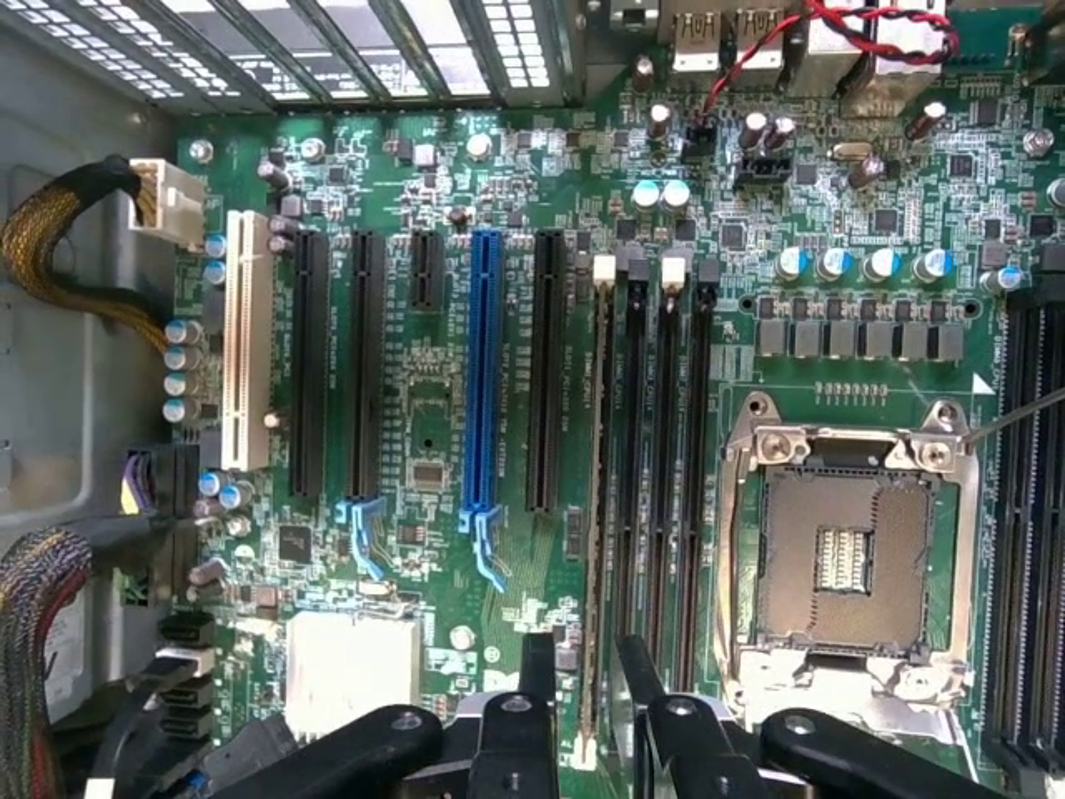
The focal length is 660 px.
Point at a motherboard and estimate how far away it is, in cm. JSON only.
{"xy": [425, 416], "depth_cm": 22.3}
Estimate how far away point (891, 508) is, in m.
0.20
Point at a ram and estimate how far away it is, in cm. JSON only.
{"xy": [594, 498], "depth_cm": 20.1}
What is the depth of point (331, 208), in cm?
22.5
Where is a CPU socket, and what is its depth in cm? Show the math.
Position in the image: (841, 558)
Endpoints: (717, 557), (975, 570)
Size in the image = sqrt((975 - 717)^2 + (570 - 557)^2) = 258 px
Real size: about 7.8 cm
Depth = focal length * real size / size in the image = 660 * 7.8 / 258 = 20.0 cm
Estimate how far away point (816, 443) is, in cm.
20.6
